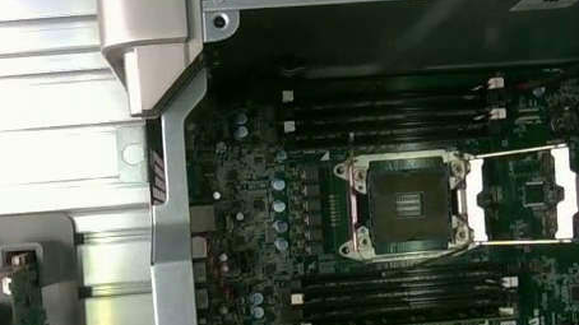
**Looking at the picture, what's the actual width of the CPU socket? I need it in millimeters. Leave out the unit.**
81

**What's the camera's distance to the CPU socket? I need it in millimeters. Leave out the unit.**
351

